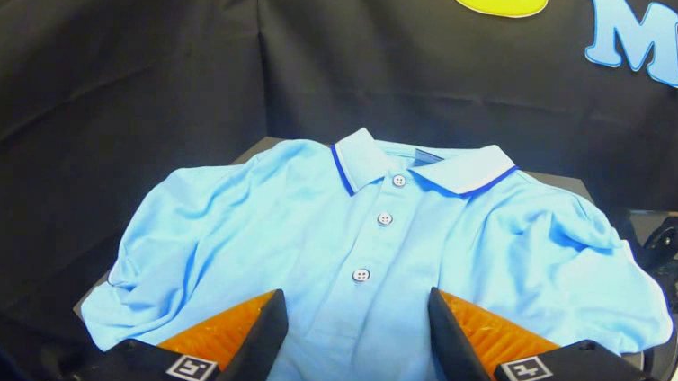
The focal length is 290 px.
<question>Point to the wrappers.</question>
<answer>not visible</answer>
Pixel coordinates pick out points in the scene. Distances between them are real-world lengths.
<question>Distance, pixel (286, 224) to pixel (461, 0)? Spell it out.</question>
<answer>seventy-three centimetres</answer>
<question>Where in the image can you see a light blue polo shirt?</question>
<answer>(376, 251)</answer>
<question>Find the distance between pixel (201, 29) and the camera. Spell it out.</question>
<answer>fifty-four centimetres</answer>
